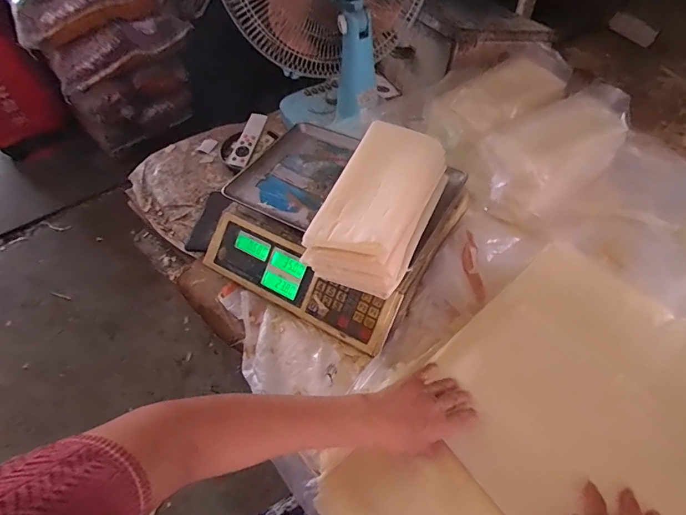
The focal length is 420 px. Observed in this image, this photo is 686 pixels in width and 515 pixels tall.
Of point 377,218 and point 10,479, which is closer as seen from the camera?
point 10,479

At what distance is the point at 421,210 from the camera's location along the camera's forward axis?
567 mm

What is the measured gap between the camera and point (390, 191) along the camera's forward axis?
0.534 m

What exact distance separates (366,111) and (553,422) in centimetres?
63.7

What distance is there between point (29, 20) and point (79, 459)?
147.5cm

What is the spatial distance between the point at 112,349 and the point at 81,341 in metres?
0.098

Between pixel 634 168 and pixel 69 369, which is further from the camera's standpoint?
pixel 69 369

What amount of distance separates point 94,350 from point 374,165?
972 millimetres

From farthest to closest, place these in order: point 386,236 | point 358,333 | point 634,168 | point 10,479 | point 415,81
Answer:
point 415,81 → point 634,168 → point 358,333 → point 386,236 → point 10,479

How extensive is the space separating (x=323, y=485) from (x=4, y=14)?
66.36 inches

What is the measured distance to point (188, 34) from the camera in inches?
58.66

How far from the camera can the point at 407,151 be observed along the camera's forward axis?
1.866ft

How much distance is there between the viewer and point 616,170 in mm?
766

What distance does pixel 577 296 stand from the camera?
61.3cm

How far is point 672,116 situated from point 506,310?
0.740 metres

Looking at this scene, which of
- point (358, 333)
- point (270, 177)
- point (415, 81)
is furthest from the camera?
point (415, 81)

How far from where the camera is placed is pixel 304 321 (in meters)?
0.619

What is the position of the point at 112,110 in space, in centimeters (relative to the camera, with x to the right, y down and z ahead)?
(-82.6, -52.6, 148.9)

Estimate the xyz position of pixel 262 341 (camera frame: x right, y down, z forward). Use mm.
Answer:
(-119, 124, 614)

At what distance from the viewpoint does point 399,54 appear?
3.303 feet

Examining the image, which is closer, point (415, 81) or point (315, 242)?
point (315, 242)

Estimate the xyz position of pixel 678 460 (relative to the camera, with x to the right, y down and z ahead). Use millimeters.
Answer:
(386, 233, 477)

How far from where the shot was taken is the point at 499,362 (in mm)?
558
